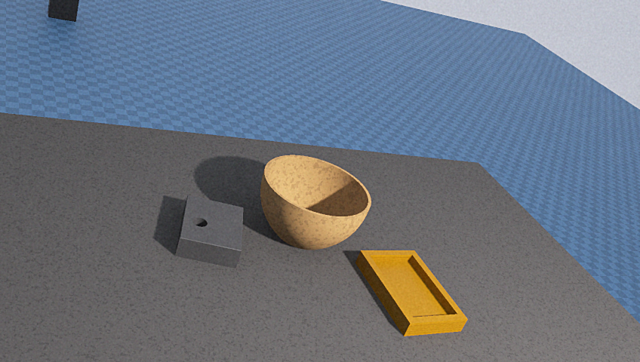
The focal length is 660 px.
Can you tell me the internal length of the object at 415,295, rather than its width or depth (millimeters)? 81
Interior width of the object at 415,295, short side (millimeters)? 49
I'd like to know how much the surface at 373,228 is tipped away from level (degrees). 0
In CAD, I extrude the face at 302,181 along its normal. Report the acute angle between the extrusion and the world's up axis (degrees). 71
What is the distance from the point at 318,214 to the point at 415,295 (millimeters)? 119
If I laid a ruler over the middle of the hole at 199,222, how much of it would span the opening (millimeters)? 13
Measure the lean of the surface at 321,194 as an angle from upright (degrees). 25
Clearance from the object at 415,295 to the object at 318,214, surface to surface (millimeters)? 17
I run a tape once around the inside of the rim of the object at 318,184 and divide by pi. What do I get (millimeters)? 98
